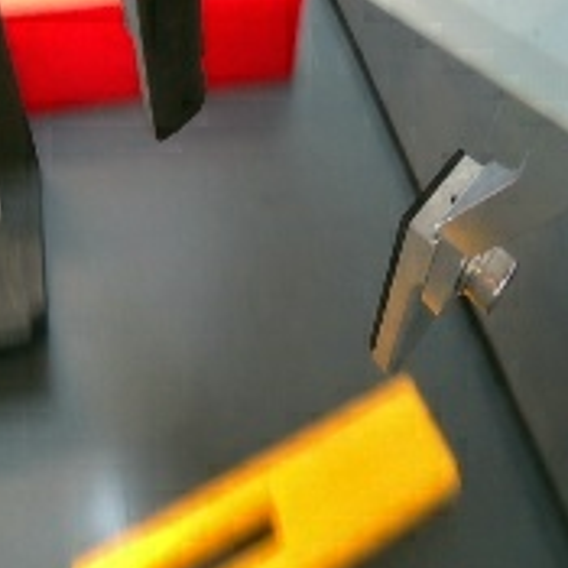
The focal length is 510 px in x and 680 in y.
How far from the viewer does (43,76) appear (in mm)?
279

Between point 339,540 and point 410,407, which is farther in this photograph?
point 410,407

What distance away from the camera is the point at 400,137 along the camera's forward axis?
31.3 cm

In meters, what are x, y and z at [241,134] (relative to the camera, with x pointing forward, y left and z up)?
(0.307, 0.026, 0.068)

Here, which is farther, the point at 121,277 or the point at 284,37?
the point at 284,37

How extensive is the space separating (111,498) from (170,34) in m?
0.14

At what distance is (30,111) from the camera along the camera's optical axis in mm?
290

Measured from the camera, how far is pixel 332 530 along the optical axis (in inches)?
7.59

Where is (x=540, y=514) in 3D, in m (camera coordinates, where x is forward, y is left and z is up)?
(0.224, -0.111, -0.076)

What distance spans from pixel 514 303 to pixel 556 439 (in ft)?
0.17

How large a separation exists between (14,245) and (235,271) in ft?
0.36

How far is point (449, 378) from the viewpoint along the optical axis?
0.819 feet

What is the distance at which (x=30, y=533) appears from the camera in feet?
0.62

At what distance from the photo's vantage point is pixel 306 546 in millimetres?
189

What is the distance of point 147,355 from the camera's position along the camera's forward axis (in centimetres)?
23.2

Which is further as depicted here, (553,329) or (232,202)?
(232,202)

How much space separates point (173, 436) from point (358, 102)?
0.21 m

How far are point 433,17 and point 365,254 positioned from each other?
0.21 metres

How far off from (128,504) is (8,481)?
50mm

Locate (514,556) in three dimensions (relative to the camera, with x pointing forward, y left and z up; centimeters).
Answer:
(21.4, -9.6, -8.6)

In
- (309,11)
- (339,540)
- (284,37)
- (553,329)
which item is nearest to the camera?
(339,540)

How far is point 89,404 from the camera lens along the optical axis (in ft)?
0.71

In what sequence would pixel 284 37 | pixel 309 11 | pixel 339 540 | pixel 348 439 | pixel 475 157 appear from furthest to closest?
1. pixel 309 11
2. pixel 284 37
3. pixel 475 157
4. pixel 348 439
5. pixel 339 540
